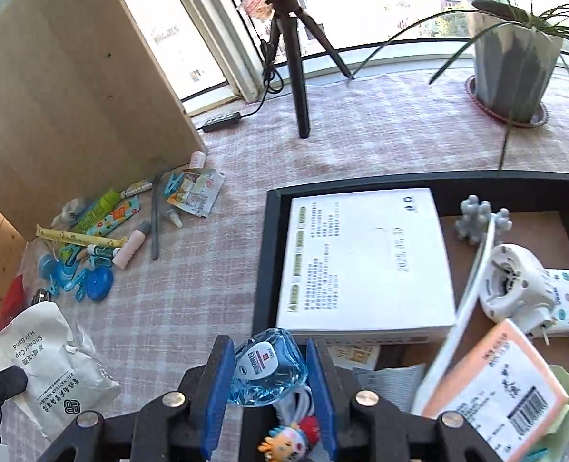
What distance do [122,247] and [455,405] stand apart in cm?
38.7

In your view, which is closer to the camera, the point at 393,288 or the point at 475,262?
the point at 393,288

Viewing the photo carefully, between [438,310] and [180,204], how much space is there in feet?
0.998

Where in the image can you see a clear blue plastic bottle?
[267,374]

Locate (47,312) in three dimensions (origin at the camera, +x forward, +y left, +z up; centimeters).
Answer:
(14.2, 15.8, -4.9)

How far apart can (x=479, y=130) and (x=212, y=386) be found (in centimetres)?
38.6

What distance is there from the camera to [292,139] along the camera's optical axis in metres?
0.366

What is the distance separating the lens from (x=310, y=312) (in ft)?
0.622

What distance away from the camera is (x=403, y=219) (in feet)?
0.701

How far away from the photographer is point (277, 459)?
0.148m

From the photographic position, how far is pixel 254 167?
14.30 inches

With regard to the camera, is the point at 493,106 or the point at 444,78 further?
the point at 444,78

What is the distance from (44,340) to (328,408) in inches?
7.26

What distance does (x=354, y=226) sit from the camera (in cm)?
22.2

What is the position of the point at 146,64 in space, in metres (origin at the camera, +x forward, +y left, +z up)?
(0.303, 0.171, 0.221)

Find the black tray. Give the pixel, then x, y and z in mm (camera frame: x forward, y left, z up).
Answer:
(269,255), at (230, 12, -20)

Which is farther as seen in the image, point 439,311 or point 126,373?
point 126,373

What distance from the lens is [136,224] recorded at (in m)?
0.386

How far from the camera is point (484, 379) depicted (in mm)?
133

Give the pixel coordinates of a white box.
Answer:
(363, 260)
